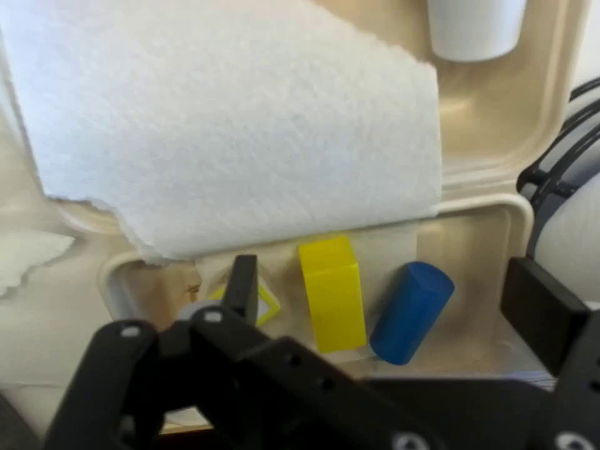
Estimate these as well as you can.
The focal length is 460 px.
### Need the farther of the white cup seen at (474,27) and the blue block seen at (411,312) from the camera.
That would be the blue block.

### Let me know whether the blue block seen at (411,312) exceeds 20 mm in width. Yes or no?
yes

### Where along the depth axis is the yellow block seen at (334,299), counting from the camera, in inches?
It's 9.8 in away.

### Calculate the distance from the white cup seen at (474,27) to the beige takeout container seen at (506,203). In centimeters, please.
About 8.8 cm apart.

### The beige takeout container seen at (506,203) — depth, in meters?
0.230 m.

